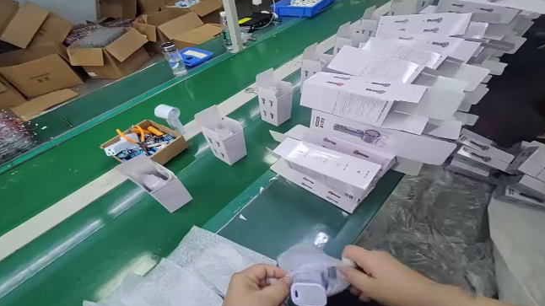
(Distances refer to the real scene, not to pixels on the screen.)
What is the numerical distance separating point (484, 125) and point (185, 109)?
6.624 feet

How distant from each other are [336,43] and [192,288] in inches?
42.75

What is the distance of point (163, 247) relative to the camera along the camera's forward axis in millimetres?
631

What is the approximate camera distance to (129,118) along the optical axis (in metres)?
1.111

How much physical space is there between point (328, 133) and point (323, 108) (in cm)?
8.6

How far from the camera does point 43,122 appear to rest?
950 mm

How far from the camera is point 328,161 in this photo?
21.59 inches

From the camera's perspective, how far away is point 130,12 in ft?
10.474

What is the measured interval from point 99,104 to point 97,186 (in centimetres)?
54.7

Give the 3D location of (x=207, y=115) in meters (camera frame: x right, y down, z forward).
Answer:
(-0.169, -0.129, 0.659)

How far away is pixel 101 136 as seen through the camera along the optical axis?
3.514 feet

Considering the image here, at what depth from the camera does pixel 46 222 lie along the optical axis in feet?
2.238

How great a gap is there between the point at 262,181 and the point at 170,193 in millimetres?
256

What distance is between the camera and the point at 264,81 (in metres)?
0.771

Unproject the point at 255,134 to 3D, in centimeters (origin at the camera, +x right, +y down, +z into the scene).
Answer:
(-6.1, -9.1, 94.5)

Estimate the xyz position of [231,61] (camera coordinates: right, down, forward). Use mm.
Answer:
(-228, -677, 1388)

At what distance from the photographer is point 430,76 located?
0.578 metres

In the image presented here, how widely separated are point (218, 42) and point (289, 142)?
125.6cm
